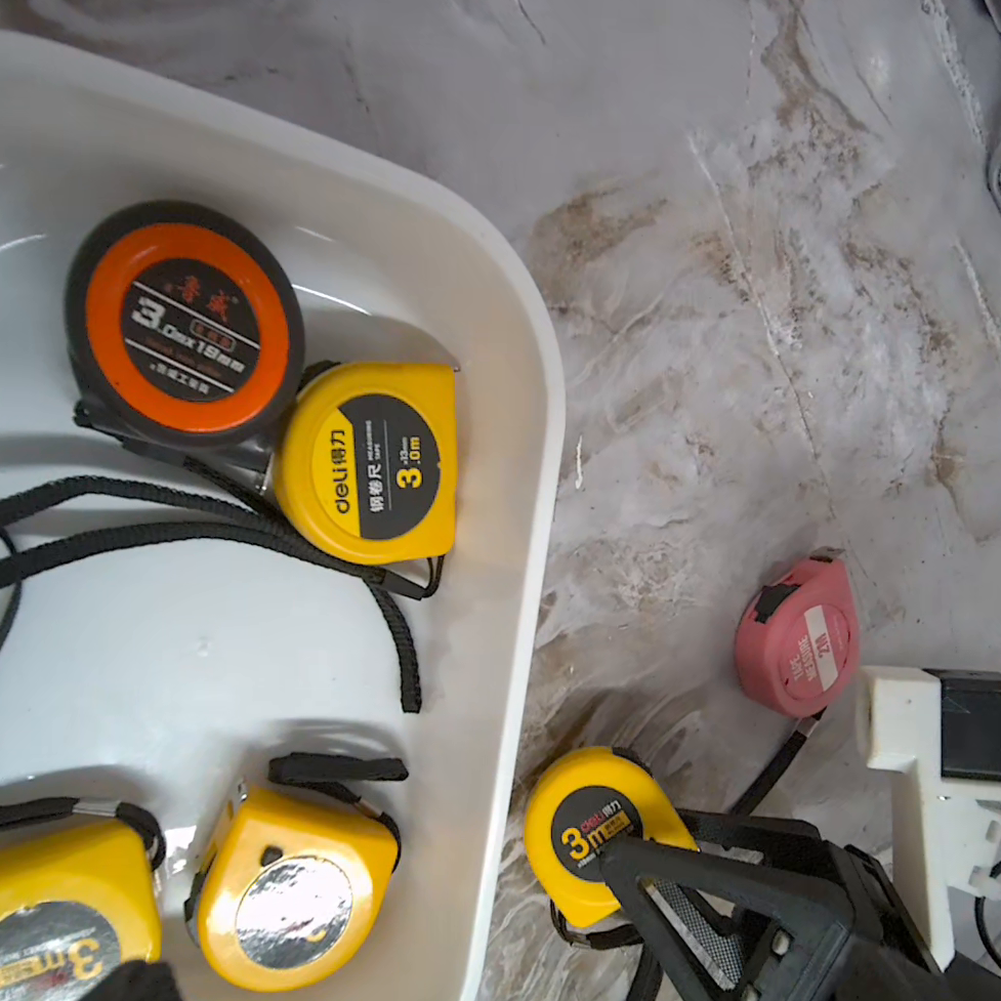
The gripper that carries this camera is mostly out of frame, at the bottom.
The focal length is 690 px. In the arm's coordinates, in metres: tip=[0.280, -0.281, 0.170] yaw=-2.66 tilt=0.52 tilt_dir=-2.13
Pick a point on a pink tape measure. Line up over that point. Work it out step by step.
Pink tape measure: pixel (799, 623)
Where the gripper would land: (304, 667)
Error right in the picture ≈ 0.207 m
Error up in the picture ≈ -0.004 m
Picture right, in the arm's axes = (cos(yaw), sin(yaw)) = (cos(-2.66), sin(-2.66)) = (-0.886, -0.463)
Picture up, in the arm's axes = (-sin(yaw), cos(yaw)) = (0.463, -0.886)
Move = error right · picture right + error up · picture up = 0.207 · (-0.886, -0.463) + (-0.004) · (0.463, -0.886) = (-0.185, -0.092) m
Goal = tip + move = (0.280, -0.281) + (-0.185, -0.092) = (0.095, -0.373) m
Length of the move = √((-0.185)² + (-0.092)²) = 0.207 m
Already lined up (within 0.02 m)? 0.207 ≥ 0.02, so no
